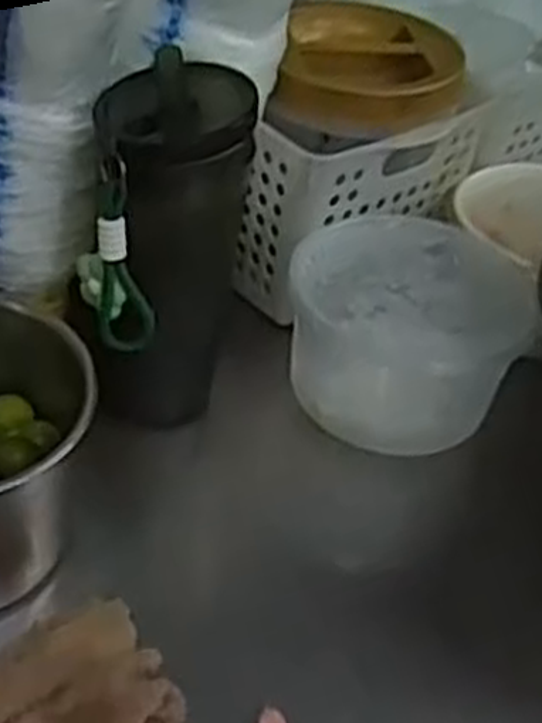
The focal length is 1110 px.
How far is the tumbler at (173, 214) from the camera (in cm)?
62.2
